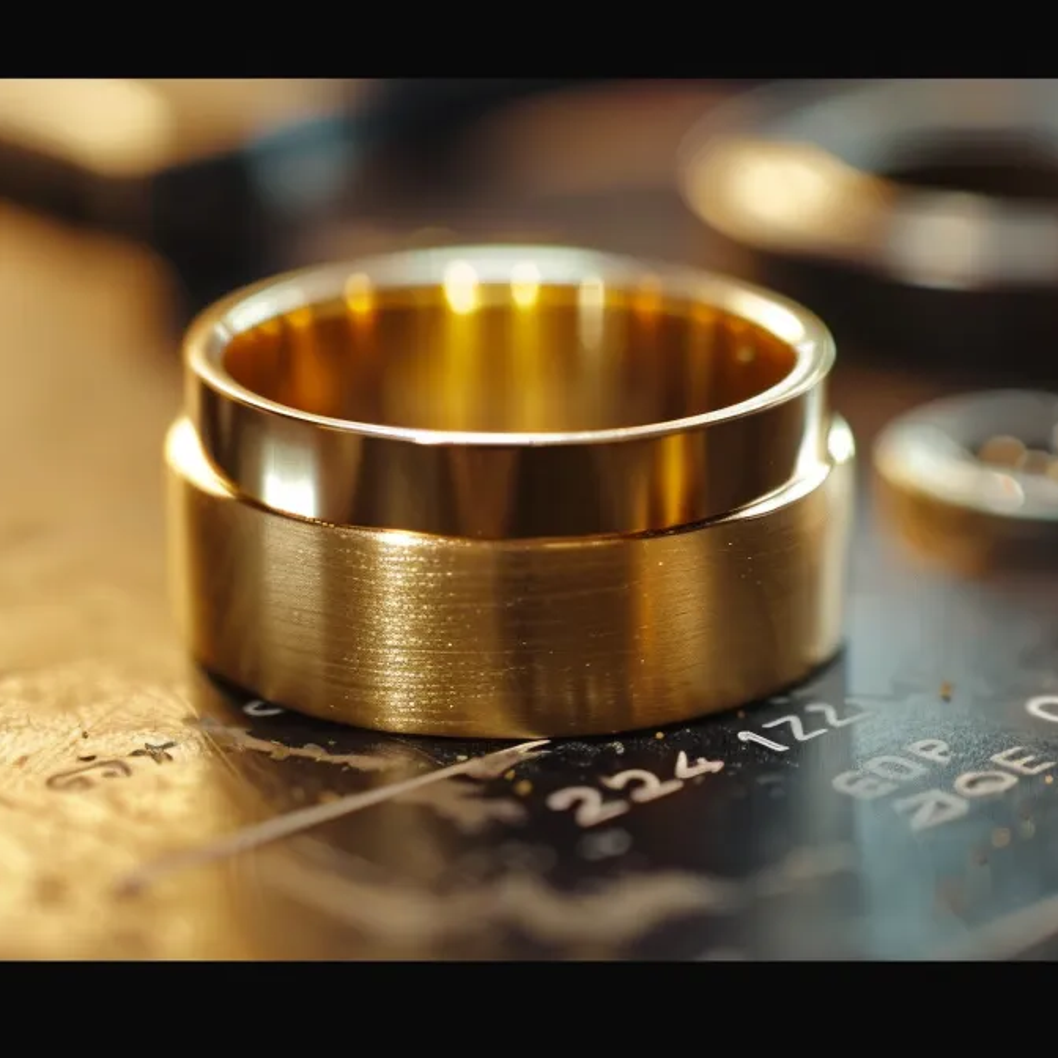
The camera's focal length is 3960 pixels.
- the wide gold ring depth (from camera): 12.5 cm
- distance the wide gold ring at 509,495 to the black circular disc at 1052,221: 5.7 cm
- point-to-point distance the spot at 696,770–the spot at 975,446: 3.3 cm
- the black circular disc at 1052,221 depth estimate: 17.6 cm
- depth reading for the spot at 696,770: 12.8 cm
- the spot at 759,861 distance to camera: 12.3 cm
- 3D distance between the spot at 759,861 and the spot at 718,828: 0.2 cm
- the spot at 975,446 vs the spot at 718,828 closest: the spot at 718,828
